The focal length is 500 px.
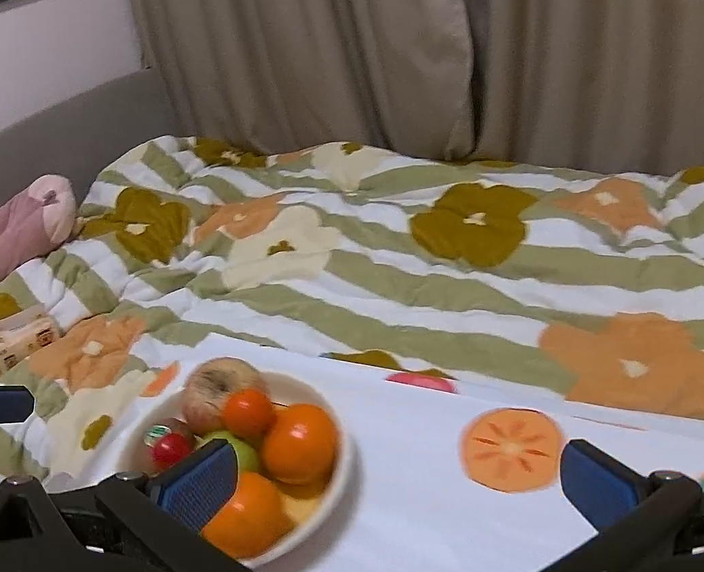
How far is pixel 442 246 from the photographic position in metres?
0.97

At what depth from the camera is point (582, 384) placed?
2.032ft

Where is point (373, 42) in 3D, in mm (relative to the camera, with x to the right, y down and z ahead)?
(45, -641, 1223)

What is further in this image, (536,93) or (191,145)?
(191,145)

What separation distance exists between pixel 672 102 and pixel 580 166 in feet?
1.05

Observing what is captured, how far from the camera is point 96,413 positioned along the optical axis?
29.03 inches

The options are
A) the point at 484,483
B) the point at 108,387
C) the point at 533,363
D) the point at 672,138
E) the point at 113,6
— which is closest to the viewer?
the point at 484,483

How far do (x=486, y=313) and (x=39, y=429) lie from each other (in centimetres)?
78.0

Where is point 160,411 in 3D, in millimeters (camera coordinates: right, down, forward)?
(-170, 107, 415)

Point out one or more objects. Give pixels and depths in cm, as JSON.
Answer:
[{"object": "small carton", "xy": [22, 336], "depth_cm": 82.8}, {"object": "table cloth", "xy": [455, 518], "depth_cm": 32.1}, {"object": "pink plush", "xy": [7, 240], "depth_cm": 97.5}]

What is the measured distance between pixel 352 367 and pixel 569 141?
103.9 cm

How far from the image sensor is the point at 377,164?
50.69 inches

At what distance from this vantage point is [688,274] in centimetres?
71.2

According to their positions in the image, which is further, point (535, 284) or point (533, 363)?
point (535, 284)

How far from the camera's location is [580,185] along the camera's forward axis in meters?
1.12

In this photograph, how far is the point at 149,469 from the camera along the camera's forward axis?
0.36 metres

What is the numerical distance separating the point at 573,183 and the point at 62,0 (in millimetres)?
1618

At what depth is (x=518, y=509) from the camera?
0.32 metres
